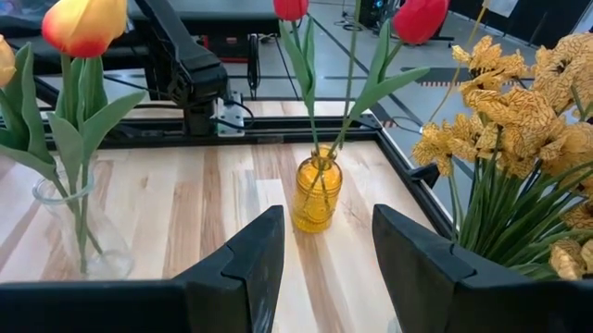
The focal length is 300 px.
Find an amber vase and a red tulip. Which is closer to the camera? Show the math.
Amber vase: at (320, 171), depth ≈ 40.9 cm
Red tulip: at (419, 18), depth ≈ 24.3 cm
Compare the depths: 24.3 < 40.9
Answer: red tulip
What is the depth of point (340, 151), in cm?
63.0
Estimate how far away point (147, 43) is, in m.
0.78
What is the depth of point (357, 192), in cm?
53.4
